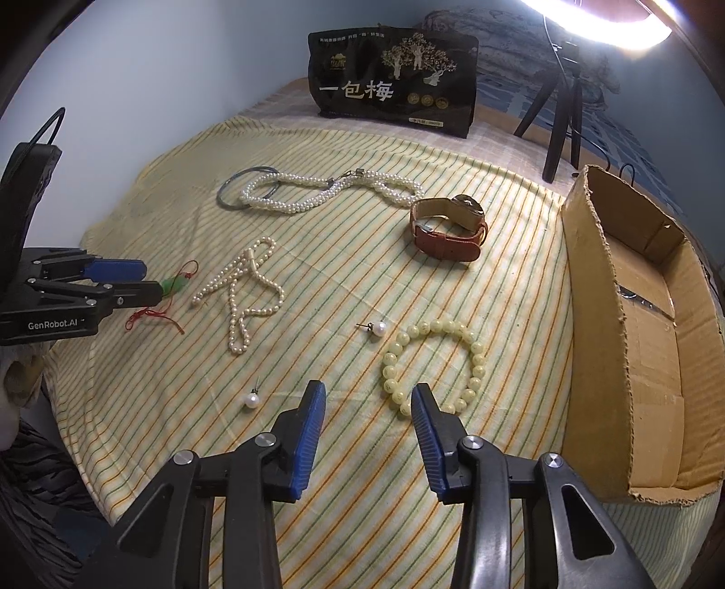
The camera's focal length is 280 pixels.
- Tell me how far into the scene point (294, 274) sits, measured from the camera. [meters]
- approx. 0.192 metres
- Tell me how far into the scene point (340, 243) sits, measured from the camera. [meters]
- approx. 0.204 metres
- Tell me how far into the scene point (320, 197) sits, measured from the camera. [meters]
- approx. 0.230 metres
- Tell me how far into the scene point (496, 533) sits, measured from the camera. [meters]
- approx. 0.041 metres
